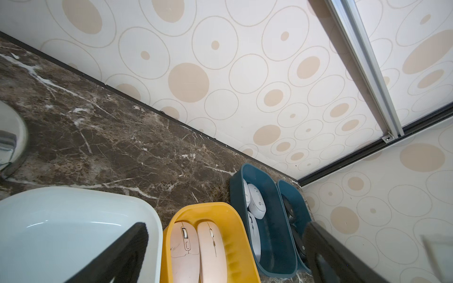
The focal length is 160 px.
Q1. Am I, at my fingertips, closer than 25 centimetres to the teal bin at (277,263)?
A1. no

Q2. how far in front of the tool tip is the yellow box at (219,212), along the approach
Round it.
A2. 16 centimetres

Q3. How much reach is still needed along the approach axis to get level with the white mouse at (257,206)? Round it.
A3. 25 centimetres

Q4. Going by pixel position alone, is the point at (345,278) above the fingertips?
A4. no

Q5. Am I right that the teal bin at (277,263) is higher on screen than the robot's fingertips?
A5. no

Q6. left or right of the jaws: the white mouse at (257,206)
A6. right

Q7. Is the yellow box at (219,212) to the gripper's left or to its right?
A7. left

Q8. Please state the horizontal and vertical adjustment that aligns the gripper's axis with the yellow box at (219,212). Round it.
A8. left by 1 centimetre; down by 18 centimetres

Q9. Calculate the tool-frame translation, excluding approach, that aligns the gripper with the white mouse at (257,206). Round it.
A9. right by 9 centimetres; down by 26 centimetres

